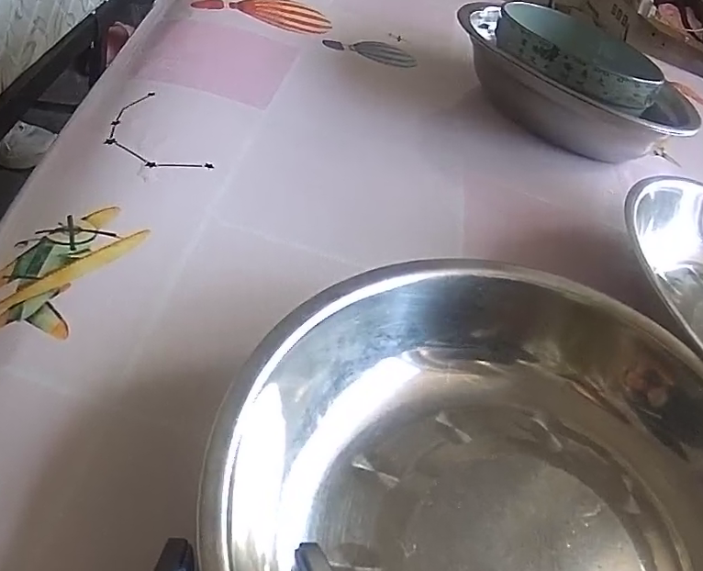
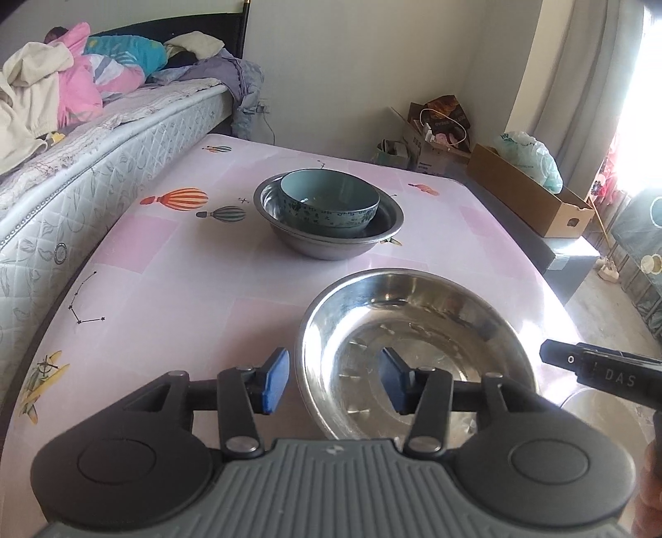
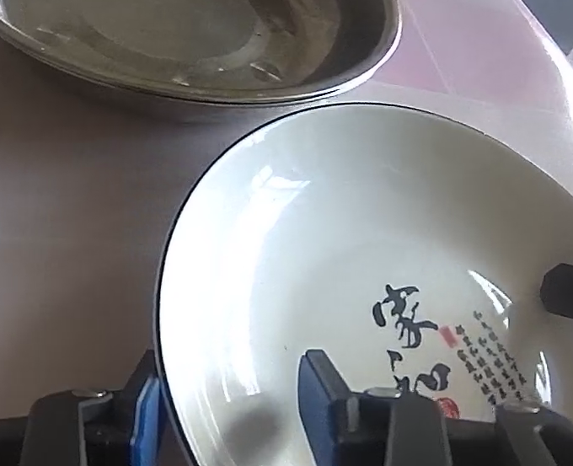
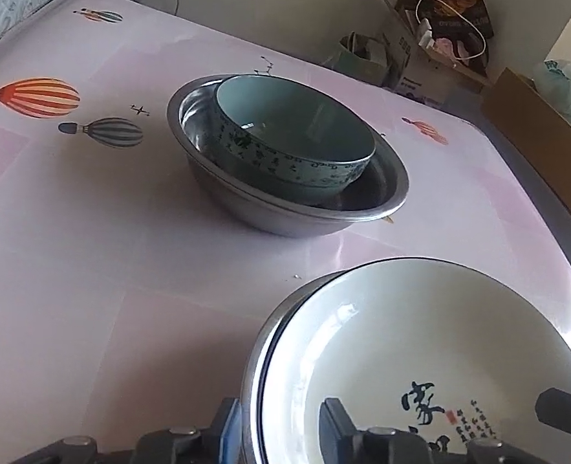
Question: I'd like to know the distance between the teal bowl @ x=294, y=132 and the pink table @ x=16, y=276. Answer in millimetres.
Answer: I get 225 mm.

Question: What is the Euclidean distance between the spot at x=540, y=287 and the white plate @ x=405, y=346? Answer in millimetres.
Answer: Around 257 mm, point to point.

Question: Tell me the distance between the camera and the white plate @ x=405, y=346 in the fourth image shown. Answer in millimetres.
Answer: 210 mm, roughly.

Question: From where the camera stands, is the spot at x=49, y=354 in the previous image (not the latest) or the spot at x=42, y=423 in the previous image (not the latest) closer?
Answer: Closer: the spot at x=42, y=423 in the previous image (not the latest)

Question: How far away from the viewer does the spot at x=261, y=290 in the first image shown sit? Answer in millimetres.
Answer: 243 mm, roughly.

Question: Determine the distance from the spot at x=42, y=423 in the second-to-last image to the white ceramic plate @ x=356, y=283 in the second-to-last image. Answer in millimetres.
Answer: 127 mm or so.

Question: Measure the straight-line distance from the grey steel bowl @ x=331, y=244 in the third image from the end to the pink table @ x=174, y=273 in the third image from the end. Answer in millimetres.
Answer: My estimate is 158 mm.

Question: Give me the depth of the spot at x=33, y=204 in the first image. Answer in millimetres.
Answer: Depth: 260 mm.

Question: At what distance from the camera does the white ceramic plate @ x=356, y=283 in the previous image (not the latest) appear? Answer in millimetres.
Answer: Close to 198 mm.

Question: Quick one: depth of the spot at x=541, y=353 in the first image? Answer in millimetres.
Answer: Roughly 225 mm.

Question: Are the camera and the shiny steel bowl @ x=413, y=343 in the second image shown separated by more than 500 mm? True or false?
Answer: False

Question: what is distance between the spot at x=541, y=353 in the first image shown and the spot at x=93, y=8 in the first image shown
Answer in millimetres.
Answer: My estimate is 937 mm.

